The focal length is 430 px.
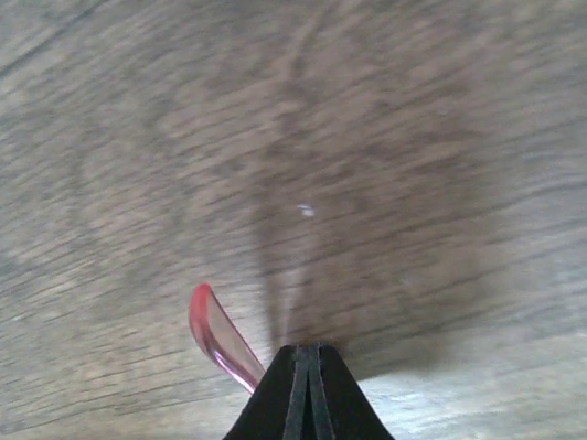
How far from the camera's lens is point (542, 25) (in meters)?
0.07

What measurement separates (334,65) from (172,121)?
1.33 inches

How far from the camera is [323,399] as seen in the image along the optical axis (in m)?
0.07

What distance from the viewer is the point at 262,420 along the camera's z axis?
0.06 metres

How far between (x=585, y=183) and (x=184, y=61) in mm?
75

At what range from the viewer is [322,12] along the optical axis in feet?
0.24

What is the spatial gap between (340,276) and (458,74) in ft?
0.14

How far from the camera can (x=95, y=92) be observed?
0.286 feet

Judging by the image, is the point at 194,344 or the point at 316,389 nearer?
the point at 316,389

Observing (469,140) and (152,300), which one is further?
(152,300)

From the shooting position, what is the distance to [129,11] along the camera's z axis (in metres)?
0.08

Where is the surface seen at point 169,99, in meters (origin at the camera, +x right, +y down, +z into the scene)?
(-0.024, -0.024, 0.084)

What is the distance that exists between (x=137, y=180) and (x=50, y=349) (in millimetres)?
58

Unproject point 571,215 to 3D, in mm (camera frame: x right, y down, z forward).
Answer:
(49, -1, 75)

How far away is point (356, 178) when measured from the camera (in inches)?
3.19

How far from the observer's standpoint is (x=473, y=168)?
0.08m

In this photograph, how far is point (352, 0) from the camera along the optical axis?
0.07m

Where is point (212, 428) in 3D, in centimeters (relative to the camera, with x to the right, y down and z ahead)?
(-2.1, 5.4, 11.1)

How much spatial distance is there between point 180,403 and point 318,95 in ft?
0.28

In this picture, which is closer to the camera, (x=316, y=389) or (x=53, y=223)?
(x=316, y=389)
